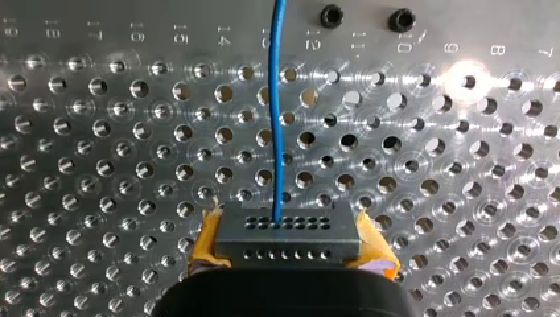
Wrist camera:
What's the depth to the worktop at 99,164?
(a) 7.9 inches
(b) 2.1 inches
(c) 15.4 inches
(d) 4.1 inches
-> a
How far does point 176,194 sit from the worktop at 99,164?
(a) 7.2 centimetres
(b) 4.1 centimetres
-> b
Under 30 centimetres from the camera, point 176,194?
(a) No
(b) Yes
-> b
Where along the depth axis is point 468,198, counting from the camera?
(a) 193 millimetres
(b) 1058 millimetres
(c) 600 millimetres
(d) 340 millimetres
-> a
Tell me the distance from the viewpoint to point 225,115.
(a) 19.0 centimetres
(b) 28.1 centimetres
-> a
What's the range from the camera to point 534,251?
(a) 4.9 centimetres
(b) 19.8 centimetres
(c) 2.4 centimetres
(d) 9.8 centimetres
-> b
